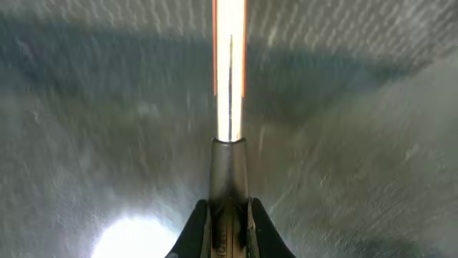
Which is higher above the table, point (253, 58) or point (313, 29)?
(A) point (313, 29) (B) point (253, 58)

A

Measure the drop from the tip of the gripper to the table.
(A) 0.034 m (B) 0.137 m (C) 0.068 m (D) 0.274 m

B

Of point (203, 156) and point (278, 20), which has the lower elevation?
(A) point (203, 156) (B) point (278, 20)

A

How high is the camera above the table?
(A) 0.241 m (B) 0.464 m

A

